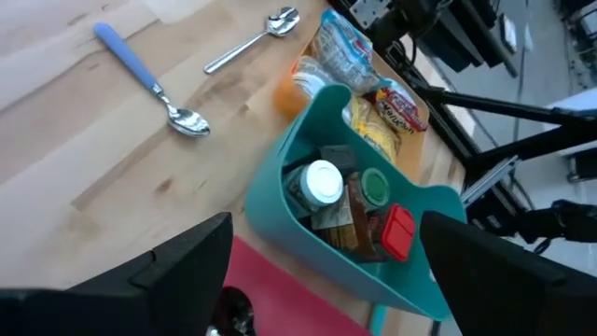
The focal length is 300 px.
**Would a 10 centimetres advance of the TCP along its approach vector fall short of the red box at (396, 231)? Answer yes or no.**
yes

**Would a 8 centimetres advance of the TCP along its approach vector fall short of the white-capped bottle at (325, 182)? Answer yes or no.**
yes

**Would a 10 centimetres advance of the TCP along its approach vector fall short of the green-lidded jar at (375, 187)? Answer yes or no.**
yes

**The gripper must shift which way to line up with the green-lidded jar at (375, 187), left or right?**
right

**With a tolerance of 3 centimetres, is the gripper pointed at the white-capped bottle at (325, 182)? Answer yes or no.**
no

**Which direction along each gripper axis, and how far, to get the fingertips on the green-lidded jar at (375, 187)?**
7.3 centimetres to the right, then 7.8 centimetres down, then 21.9 centimetres forward

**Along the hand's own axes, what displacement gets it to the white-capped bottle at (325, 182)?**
1.3 centimetres to the right, then 5.8 centimetres down, then 18.2 centimetres forward

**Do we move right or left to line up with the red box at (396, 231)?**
right

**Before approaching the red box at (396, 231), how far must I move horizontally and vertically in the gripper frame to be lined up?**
10.9 centimetres to the right, then 14.5 centimetres down

